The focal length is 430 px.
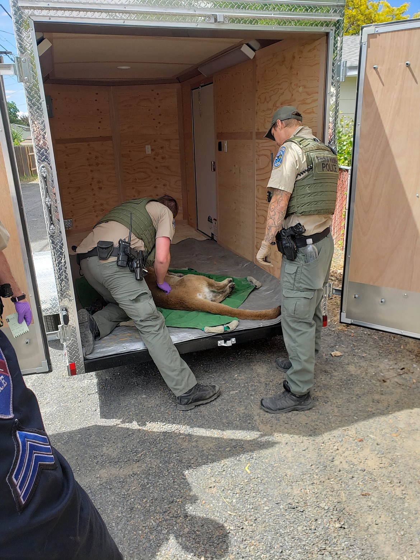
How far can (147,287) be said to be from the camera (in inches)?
149

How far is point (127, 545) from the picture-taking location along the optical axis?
244cm

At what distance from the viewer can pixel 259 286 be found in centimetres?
521

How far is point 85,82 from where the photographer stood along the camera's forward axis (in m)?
7.38

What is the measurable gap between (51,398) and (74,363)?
70 centimetres

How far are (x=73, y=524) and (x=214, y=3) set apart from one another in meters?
3.38

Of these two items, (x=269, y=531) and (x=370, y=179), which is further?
(x=370, y=179)

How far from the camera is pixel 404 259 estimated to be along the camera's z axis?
12.2 feet

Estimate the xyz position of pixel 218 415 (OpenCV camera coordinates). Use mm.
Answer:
(70, 1128, 3562)

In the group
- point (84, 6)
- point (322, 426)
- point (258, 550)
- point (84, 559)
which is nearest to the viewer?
point (84, 559)

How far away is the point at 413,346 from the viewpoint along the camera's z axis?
462 centimetres

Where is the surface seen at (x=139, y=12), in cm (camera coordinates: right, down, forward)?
(-50, -187, 299)

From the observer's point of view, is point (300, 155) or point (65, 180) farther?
point (65, 180)

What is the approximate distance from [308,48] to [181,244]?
3.85 meters

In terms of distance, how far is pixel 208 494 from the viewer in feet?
9.07

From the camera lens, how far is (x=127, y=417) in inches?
142

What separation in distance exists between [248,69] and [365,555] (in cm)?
510

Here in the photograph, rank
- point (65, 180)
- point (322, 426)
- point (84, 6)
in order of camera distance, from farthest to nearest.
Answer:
point (65, 180) → point (322, 426) → point (84, 6)

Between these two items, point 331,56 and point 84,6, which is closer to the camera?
point 84,6

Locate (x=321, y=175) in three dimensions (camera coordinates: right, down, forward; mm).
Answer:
(871, -815, 3334)

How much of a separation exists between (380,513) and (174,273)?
347 cm

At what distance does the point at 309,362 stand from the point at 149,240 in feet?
5.97

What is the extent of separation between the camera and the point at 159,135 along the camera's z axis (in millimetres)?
8203
